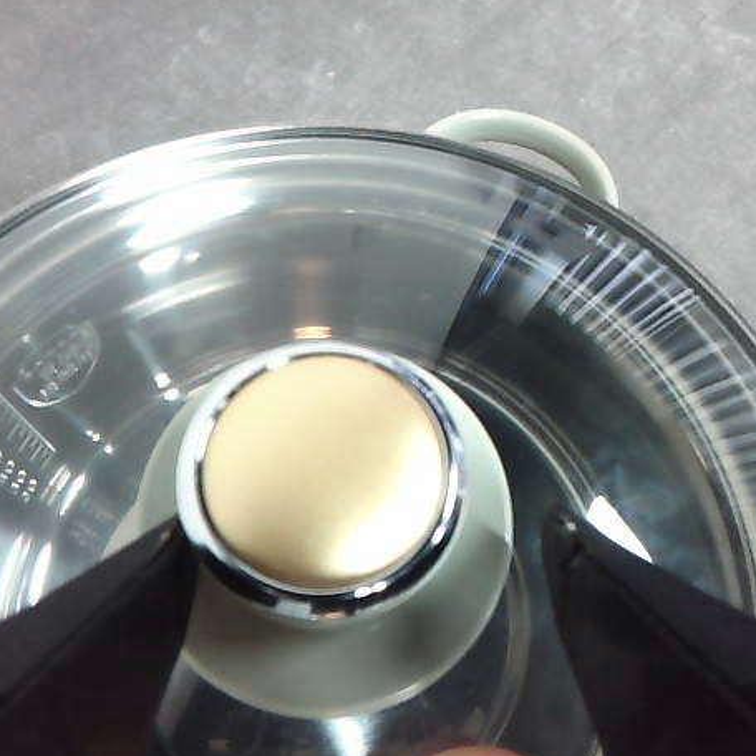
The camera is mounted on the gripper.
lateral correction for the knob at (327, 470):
0.3 in to the left
